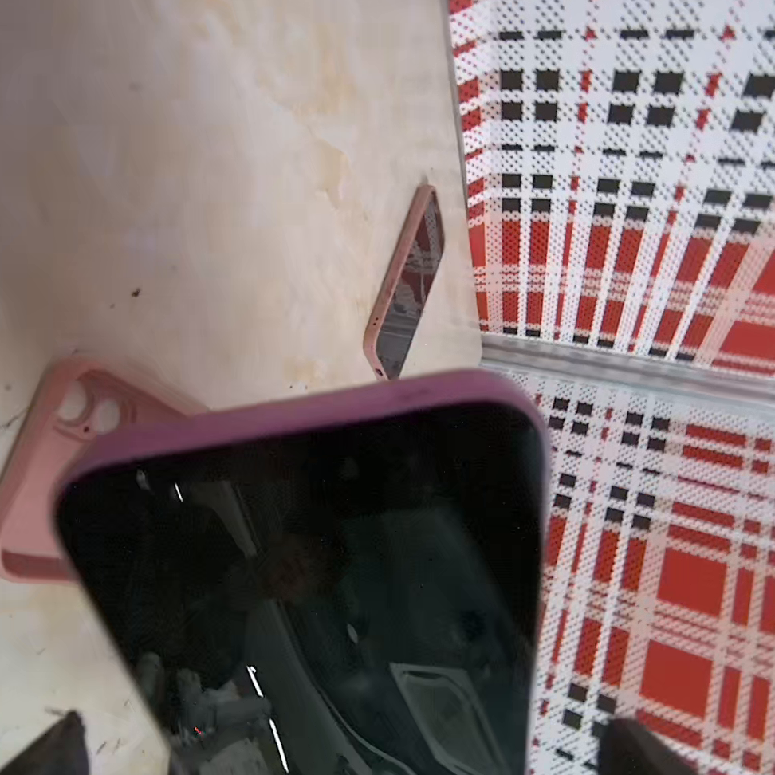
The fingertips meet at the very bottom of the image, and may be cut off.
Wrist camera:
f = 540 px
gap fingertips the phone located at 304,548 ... 4.1 centimetres
